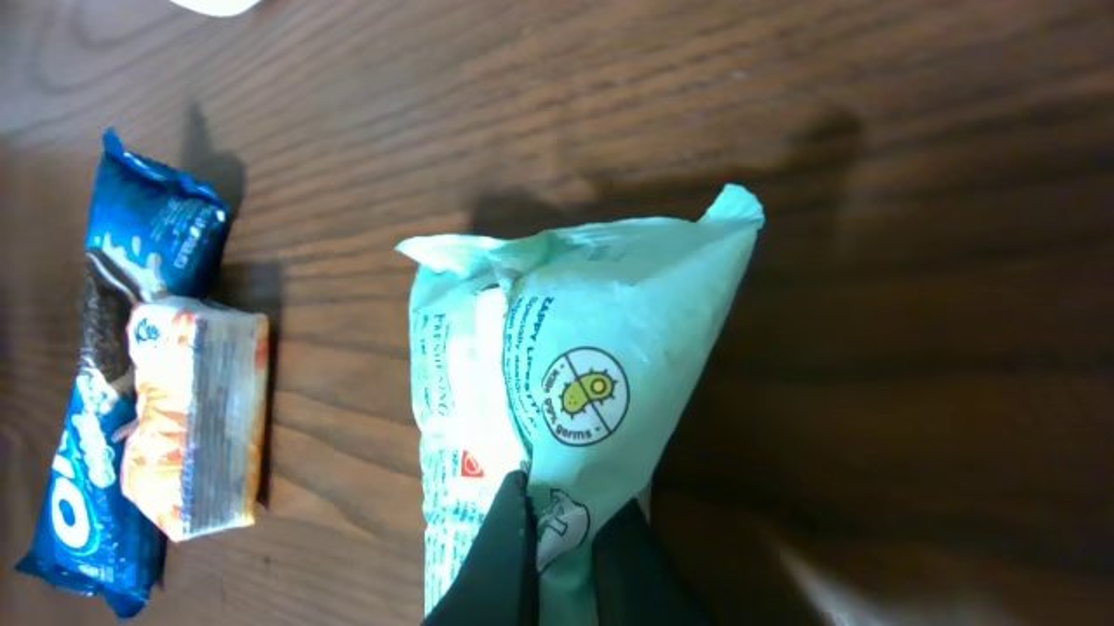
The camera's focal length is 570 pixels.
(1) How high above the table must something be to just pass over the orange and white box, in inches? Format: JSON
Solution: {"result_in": 1.3}
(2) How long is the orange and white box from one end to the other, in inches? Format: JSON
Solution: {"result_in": 2.9}
